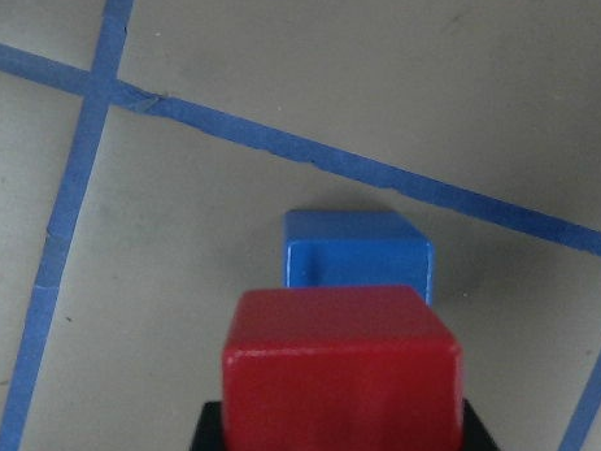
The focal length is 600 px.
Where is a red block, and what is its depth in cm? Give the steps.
Position in the image: (343, 393)
Edge pixels: (223, 406), (461, 406)
Apparent size = 461 - 223 = 238 px
Actual size ≈ 5.0 cm
Distance = focal length · actual size / apparent size = 600 · 5.0 / 238 = 12.6 cm
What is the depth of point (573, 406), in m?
0.267
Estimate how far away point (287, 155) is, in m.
0.240
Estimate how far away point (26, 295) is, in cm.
24.8
